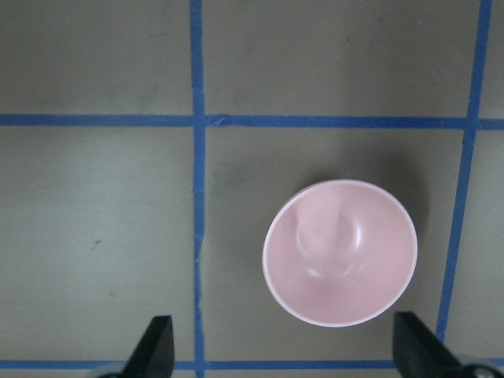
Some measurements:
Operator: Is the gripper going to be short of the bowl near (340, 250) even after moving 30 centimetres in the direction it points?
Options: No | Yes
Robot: No
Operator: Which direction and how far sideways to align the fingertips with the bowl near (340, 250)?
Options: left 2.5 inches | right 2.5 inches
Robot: right 2.5 inches
